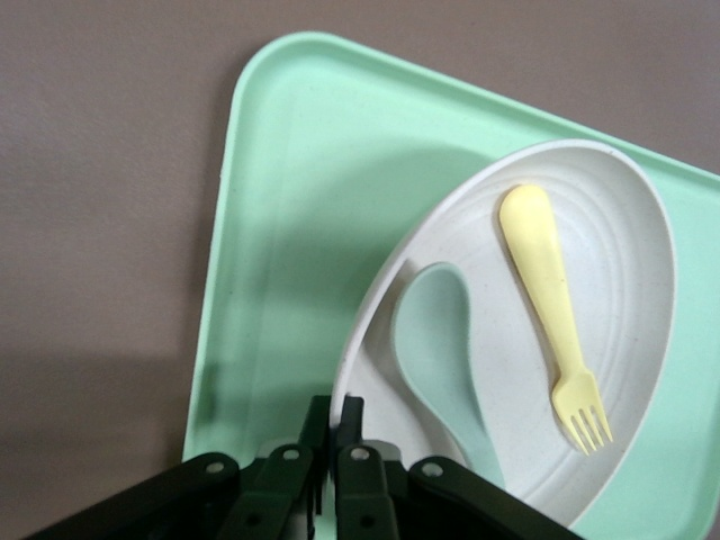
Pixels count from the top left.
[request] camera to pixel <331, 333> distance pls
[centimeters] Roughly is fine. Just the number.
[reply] 19
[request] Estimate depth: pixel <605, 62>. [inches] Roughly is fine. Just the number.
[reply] 9
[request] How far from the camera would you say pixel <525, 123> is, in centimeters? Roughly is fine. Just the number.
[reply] 21
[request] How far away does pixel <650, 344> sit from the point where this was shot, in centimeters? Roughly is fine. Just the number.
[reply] 22
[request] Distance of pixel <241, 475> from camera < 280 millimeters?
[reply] yes
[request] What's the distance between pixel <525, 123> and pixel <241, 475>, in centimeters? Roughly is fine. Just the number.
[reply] 20
